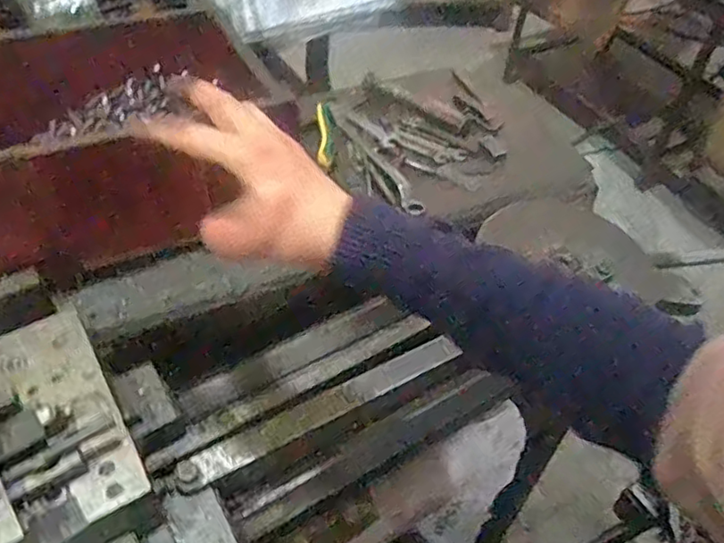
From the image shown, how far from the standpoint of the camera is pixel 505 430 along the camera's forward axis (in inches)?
26.39

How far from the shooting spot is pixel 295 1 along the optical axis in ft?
2.78

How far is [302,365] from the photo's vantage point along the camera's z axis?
0.59m

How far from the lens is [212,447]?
1.595 ft

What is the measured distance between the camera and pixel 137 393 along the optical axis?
52.4cm

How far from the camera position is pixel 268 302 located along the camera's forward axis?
0.59 metres

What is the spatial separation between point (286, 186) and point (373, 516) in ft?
1.32

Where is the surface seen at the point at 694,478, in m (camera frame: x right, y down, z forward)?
(0.168, 0.104, 0.309)

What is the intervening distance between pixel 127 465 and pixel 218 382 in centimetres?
14.1

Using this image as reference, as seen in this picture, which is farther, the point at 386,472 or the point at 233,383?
the point at 386,472

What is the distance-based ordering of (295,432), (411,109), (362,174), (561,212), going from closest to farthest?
(295,432), (561,212), (362,174), (411,109)

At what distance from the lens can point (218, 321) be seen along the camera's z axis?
582 mm

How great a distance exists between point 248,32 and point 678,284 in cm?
62.2

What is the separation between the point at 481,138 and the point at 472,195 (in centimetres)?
13.5

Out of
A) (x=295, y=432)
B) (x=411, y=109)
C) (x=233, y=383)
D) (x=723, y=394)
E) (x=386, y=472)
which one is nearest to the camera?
(x=723, y=394)

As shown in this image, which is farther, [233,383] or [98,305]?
[98,305]

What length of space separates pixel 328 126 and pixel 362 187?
0.13 m

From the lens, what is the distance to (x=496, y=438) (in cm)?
66.9

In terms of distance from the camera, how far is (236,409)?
0.56 metres

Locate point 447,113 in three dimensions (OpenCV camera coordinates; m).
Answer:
(0.124, -0.227, 0.884)

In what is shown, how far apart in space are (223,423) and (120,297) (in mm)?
190

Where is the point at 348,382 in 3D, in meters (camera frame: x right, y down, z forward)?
(-0.012, 0.096, 0.528)

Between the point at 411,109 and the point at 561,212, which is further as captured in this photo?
the point at 411,109
